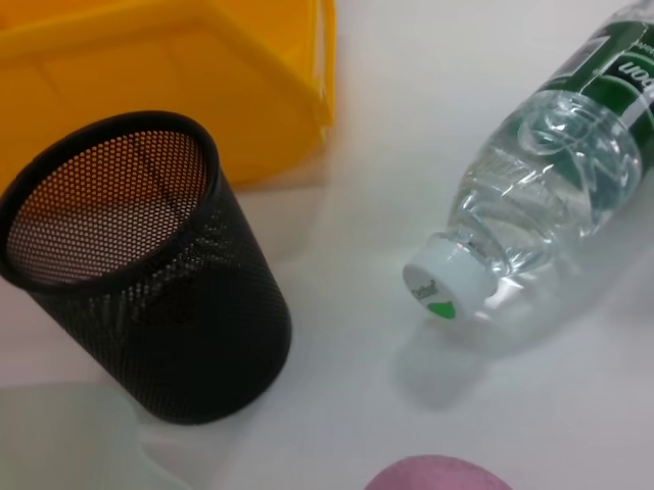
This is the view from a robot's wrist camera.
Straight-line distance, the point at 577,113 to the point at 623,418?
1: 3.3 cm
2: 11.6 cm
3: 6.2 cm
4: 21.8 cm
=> 2
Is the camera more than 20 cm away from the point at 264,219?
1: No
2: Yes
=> 2
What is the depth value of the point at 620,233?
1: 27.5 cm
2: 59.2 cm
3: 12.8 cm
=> 1
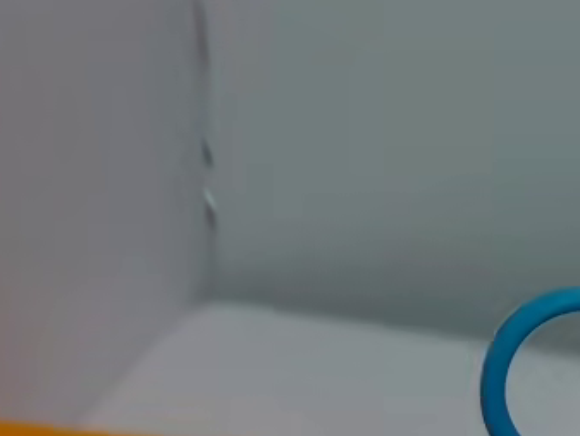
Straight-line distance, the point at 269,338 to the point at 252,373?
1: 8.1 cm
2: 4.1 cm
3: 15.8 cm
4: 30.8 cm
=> 2
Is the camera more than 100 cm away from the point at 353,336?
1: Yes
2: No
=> 2
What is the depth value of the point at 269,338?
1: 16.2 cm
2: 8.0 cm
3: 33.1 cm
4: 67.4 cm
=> 4
